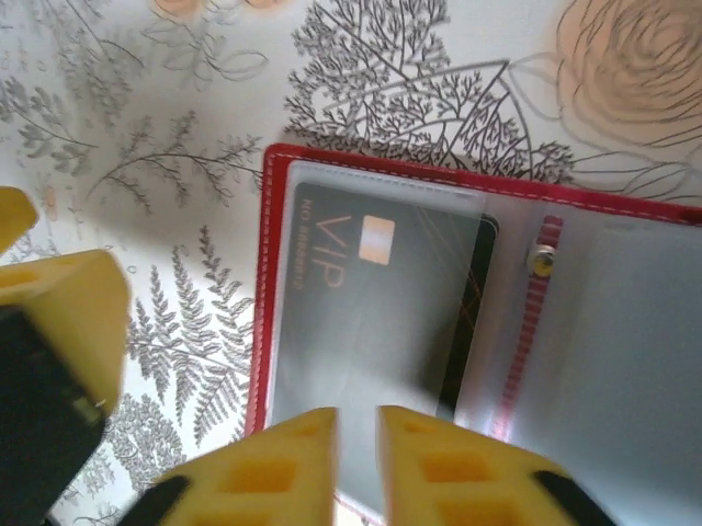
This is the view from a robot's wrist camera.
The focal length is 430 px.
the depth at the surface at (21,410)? About 0.080 m
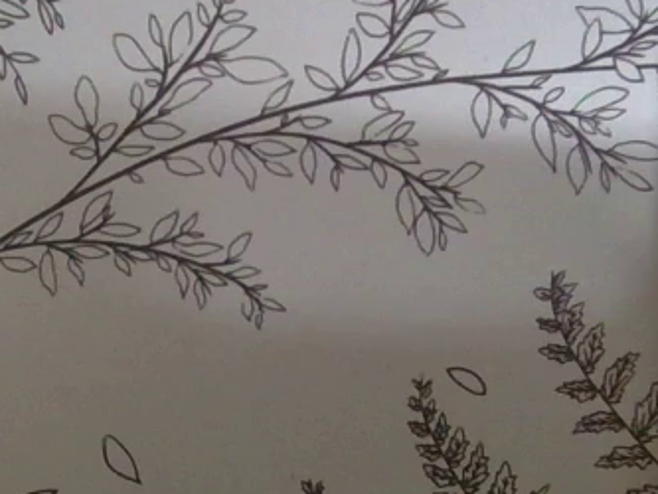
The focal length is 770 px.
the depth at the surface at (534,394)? About 0.094 m
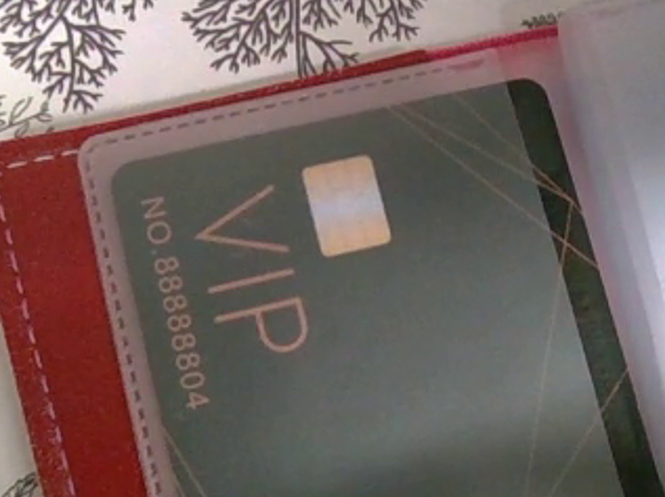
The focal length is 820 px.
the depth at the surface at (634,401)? About 0.095 m
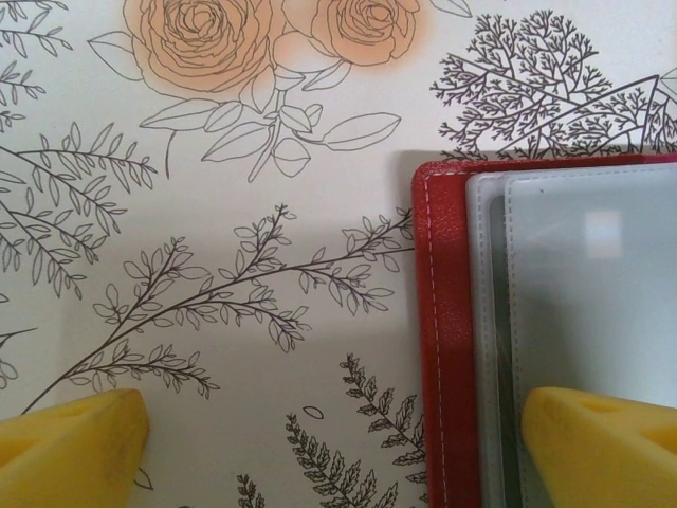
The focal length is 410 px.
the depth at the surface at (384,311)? About 0.102 m
